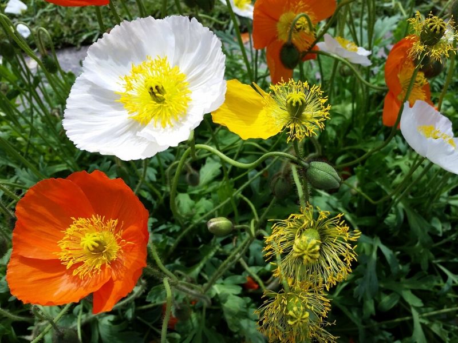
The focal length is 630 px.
The white poppy flower at 146,87: more than 60 centimetres from the lens or not? Return a boolean.
False
I'd like the distance from the camera to the orange petal at 48,282. (in cm) No need to be exact. Write numbers in words.
Thirty-two centimetres.
Say how far the green seed pod at 322,175 is from the white poppy flower at 146,87. (in cm) No need to be exact. Write numbers in words.
Eleven centimetres.
Out of the yellow stamen cluster at 312,247 and the orange poppy flower at 78,241, which is closer in?
The yellow stamen cluster.
i need the depth for the point at 133,40
(in cm) No need to be exact. Write numbers in words.
Thirty-five centimetres.
Would the green seed pod at 322,175 be more than 10 centimetres from the camera in this shot? Return a boolean.
True
